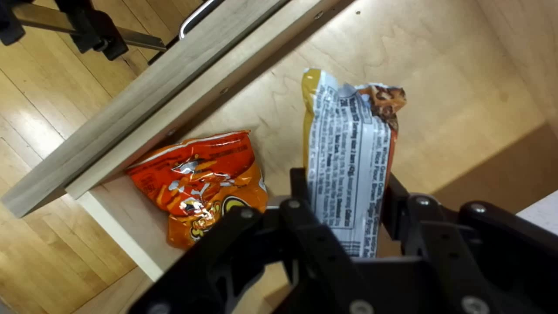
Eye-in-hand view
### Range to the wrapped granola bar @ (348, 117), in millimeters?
It's 138 millimeters away.

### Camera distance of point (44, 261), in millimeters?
1219 millimeters from the camera.

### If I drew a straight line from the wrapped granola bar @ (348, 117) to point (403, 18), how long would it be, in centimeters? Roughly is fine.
About 19 centimeters.

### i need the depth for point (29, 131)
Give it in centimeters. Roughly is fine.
Close to 113 centimeters.

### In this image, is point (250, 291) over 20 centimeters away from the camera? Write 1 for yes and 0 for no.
1

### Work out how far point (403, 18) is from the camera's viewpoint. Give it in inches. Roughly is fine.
It's about 11 inches away.

